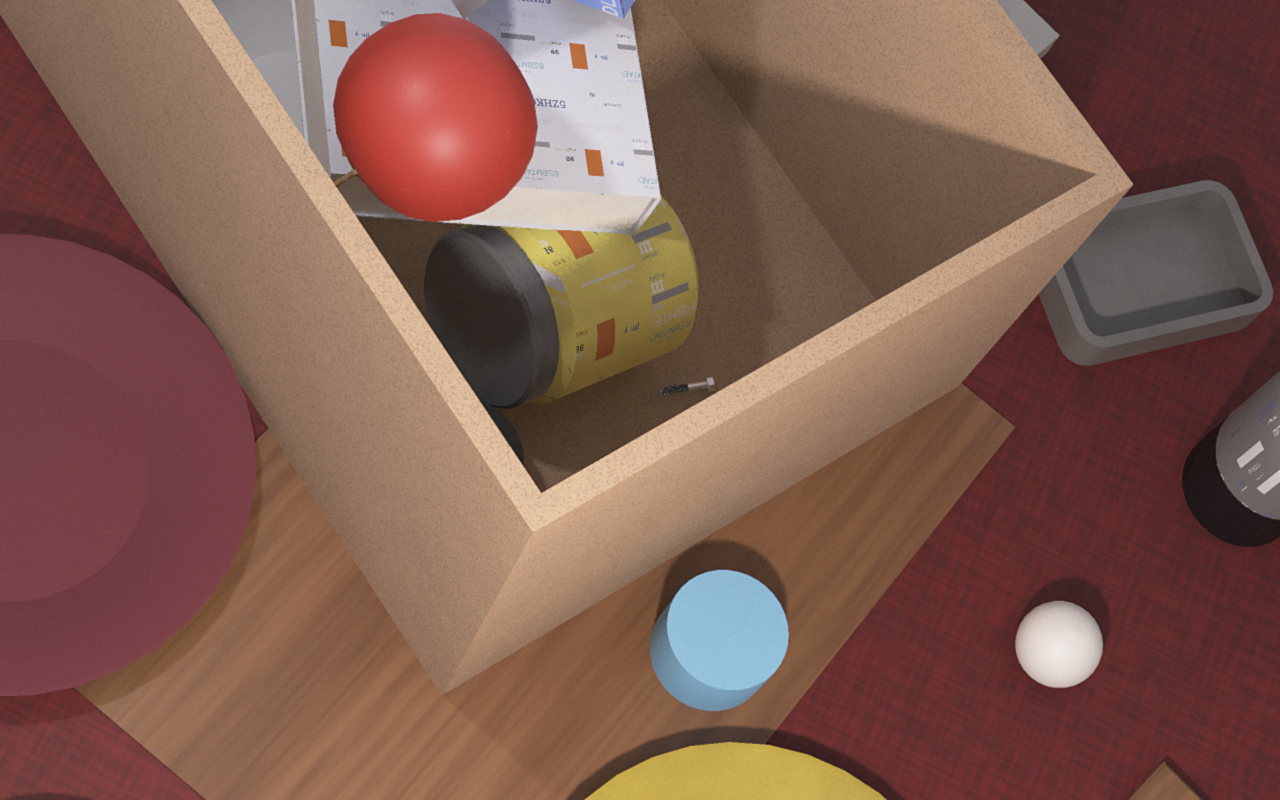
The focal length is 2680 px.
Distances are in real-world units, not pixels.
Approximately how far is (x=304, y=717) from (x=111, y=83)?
11.30 inches

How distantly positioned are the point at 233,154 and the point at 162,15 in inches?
2.40

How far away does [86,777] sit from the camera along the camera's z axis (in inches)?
44.70

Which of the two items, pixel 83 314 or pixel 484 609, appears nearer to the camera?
pixel 484 609

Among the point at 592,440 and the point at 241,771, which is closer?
the point at 241,771

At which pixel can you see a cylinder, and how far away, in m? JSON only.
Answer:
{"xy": [719, 640], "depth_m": 1.183}

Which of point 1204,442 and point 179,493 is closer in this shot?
point 179,493

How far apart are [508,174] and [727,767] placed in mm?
291

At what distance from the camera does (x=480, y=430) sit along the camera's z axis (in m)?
0.993

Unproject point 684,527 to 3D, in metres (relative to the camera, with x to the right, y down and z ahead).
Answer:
(0.020, 0.056, 1.177)

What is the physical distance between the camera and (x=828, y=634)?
123.3 centimetres

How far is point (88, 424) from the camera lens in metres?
1.188

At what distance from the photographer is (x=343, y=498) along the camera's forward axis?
3.820ft

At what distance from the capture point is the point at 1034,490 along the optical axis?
128.6cm

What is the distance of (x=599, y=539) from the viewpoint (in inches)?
42.41

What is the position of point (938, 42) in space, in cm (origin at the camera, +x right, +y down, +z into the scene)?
(12.8, -15.3, 114.7)

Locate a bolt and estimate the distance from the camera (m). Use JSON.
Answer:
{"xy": [686, 387], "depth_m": 1.255}

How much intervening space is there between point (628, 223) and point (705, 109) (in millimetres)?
164

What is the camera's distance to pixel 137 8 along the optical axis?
1080 millimetres
